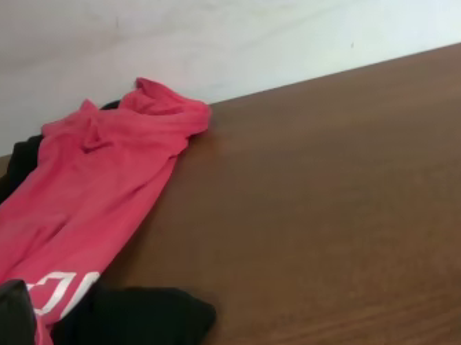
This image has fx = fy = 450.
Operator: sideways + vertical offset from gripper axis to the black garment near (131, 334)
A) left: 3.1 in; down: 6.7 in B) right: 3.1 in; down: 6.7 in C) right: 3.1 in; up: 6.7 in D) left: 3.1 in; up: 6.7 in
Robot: A
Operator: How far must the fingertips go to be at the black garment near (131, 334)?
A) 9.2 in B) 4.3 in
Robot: A
